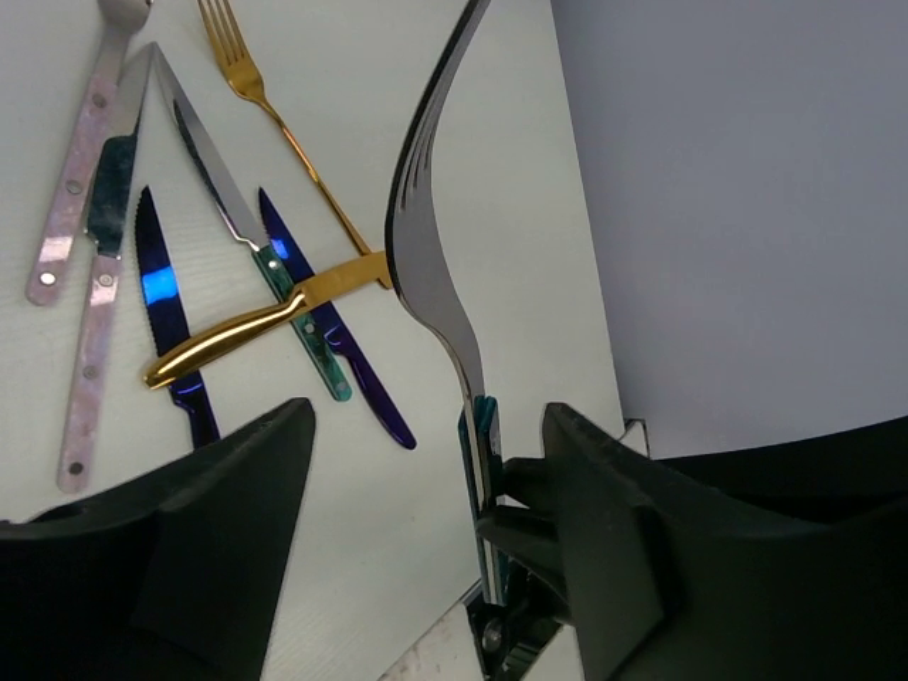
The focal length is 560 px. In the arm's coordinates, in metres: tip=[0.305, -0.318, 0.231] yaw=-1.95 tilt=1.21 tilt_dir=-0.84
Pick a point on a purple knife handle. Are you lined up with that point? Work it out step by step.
Purple knife handle: at (87, 390)
Where the gripper would land if lowered vertically: (131, 410)
Gap right in the image ≈ -0.021 m
Gap up in the image ≈ 0.010 m
Image right, in the arm's axes = (cos(yaw), sin(yaw)) = (cos(-1.95), sin(-1.95)) = (-0.370, -0.929)
Image up, in the arm's axes = (-sin(yaw), cos(yaw)) = (0.929, -0.370)
Move = gap right × image right + gap up × image up = -0.021 × (-0.370, -0.929) + 0.010 × (0.929, -0.370) = (0.017, 0.016) m
Goal = tip + move = (0.305, -0.318) + (0.017, 0.016) = (0.322, -0.302) m
Distance to move = √(0.017² + 0.016²) = 0.023 m
Lined up (within 0.02 m)? 0.023 ≥ 0.02, so no
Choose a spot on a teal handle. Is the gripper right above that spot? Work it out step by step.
Teal handle: at (266, 258)
Where the gripper would land if lowered vertically: (131, 410)
Gap right in the image ≈ 0.068 m
Gap up in the image ≈ 0.093 m
Image right, in the arm's axes = (cos(yaw), sin(yaw)) = (cos(-1.95), sin(-1.95)) = (-0.370, -0.929)
Image up, in the arm's axes = (-sin(yaw), cos(yaw)) = (0.929, -0.370)
Move = gap right × image right + gap up × image up = 0.068 × (-0.370, -0.929) + 0.093 × (0.929, -0.370) = (0.061, -0.098) m
Goal = tip + move = (0.305, -0.318) + (0.061, -0.098) = (0.366, -0.416) m
Distance to move = √(0.061² + (-0.098)²) = 0.115 m
Lined up (within 0.02 m)? 0.115 ≥ 0.02, so no
